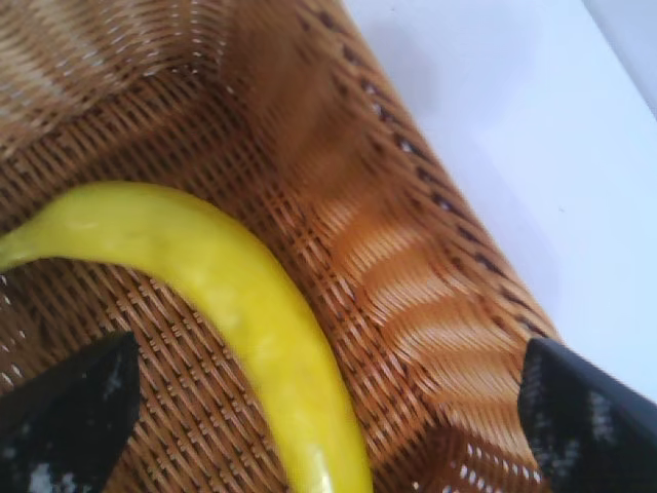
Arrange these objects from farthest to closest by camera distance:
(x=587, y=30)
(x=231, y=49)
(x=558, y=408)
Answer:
(x=587, y=30), (x=231, y=49), (x=558, y=408)

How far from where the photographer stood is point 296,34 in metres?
0.170

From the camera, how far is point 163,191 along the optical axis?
0.199 metres

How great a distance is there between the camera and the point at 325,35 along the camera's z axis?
0.160 metres

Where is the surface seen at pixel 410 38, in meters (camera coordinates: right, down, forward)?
(0.037, -0.093, 0.250)

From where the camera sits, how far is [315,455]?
19.5 centimetres

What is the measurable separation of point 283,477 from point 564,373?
149mm

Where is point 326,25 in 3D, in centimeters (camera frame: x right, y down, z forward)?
(-0.1, -6.3, 15.9)

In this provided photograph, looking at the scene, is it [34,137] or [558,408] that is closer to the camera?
[558,408]

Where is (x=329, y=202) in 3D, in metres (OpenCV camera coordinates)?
(-0.001, -0.013, 0.210)

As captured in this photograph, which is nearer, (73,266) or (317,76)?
(317,76)

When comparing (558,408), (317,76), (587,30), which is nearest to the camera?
(558,408)

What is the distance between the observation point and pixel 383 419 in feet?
0.747

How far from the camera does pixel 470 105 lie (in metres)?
0.255

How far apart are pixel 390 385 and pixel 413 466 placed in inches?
1.44

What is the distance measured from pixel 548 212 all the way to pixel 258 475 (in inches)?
7.08

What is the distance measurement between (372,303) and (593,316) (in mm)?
118

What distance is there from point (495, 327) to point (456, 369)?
3.9cm

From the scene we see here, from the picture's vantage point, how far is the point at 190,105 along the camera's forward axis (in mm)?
218

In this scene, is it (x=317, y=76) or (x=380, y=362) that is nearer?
(x=317, y=76)

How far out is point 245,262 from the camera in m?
0.193

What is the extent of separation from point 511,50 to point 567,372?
201 mm

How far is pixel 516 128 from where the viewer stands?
25.9cm
